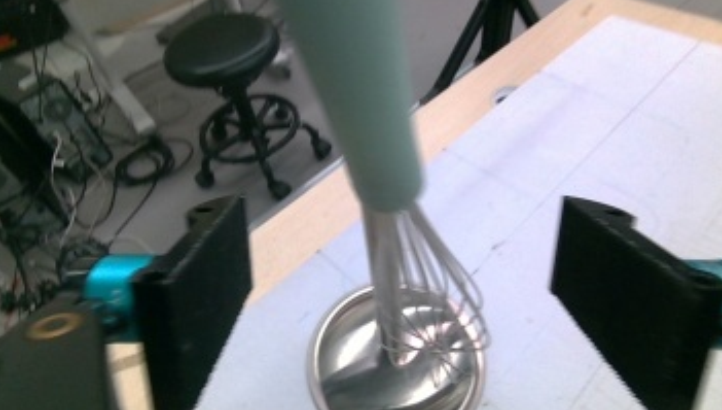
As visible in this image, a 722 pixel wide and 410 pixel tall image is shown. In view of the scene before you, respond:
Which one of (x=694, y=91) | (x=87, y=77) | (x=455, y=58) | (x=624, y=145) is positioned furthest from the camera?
(x=87, y=77)

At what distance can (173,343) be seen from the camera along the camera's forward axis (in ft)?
0.231

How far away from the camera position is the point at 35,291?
120.5cm

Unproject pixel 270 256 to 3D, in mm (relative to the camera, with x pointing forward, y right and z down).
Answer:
(471, -96, 54)

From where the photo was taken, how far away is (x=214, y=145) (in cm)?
148.4

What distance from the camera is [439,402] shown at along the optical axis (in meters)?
0.345

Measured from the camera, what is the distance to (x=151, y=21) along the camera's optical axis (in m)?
2.174

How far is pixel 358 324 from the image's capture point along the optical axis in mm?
390

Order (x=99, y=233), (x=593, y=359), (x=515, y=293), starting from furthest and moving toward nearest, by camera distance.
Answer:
(x=99, y=233) → (x=515, y=293) → (x=593, y=359)

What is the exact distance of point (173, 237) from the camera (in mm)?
1339

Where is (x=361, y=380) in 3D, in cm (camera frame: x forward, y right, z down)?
(35.9, 0.0, 14.0)

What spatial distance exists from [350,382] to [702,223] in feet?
1.212

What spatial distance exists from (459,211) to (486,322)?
126 mm

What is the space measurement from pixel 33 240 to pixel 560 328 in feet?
4.731

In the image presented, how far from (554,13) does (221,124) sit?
106.5 centimetres

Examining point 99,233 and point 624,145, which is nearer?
point 624,145

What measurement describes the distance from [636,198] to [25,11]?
2.546 metres

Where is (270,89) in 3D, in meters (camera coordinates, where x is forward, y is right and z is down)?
(1.749, -0.356, -0.453)

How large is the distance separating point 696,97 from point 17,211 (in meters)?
1.538

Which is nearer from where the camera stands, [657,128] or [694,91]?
[657,128]

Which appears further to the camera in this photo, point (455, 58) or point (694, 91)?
point (455, 58)

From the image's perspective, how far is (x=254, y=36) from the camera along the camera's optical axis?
116.1cm

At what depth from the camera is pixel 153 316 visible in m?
0.070
